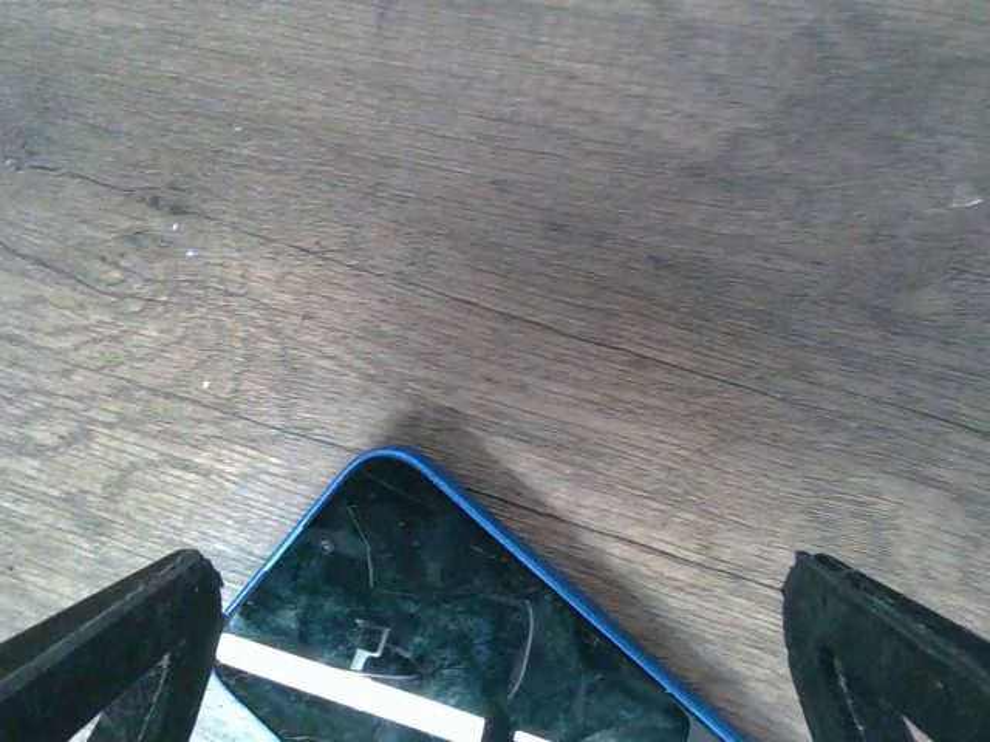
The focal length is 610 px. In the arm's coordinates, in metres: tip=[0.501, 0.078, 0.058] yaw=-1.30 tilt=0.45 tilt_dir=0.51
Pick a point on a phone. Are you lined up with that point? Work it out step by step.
Phone: at (399, 622)
Going straight down, the gripper lands at: (517, 538)
Offset right in the image ~ -0.025 m
Offset up in the image ~ -0.019 m
Image right, in the arm's axes = (cos(yaw), sin(yaw)) = (cos(-1.30), sin(-1.30)) = (0.267, -0.964)
Image up, in the arm's axes = (-sin(yaw), cos(yaw)) = (0.964, 0.267)
Move = offset right * image right + offset up * image up = -0.025 * (0.267, -0.964) + (-0.019) * (0.964, 0.267) = (-0.025, 0.019) m
Target = tip + move = (0.501, 0.078) + (-0.025, 0.019) = (0.476, 0.097) m
Length of the move = sqrt((-0.025)**2 + 0.019**2) = 0.031 m
Lined up (within 0.02 m)? 0.031 >= 0.02, so no
